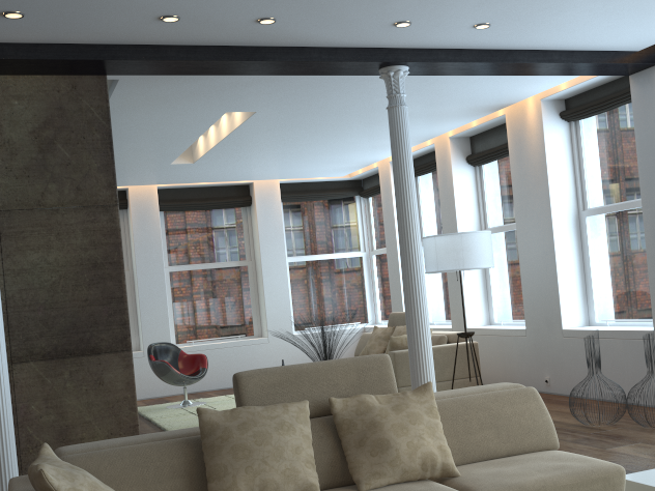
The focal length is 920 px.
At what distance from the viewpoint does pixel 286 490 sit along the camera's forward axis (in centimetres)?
389

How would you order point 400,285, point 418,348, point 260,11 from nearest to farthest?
1. point 260,11
2. point 418,348
3. point 400,285

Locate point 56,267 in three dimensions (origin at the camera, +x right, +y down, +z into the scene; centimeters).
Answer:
(-181, 15, 625)

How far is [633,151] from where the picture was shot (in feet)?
27.8

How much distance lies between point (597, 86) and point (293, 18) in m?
4.08

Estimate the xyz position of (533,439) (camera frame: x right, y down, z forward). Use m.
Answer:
(1.02, 0.96, 4.47)

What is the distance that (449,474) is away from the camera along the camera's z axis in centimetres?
408

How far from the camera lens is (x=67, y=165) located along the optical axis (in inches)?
249

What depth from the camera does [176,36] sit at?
6.01 meters

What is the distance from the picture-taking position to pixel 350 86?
788 centimetres

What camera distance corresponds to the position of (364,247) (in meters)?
14.7

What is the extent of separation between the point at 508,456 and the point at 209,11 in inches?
122

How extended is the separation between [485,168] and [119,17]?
6.40m

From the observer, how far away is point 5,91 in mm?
6240

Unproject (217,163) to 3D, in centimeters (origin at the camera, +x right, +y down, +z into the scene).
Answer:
(-137, -102, 1157)

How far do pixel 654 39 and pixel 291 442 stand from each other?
15.8 feet

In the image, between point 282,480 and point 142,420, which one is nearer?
point 282,480

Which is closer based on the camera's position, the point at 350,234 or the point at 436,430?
the point at 436,430

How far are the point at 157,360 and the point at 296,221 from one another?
12.7 feet

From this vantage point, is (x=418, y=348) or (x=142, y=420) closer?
(x=418, y=348)

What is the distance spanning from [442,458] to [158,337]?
31.2ft

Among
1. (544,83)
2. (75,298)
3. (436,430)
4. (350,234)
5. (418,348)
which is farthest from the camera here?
(350,234)

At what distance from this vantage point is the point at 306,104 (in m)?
8.46
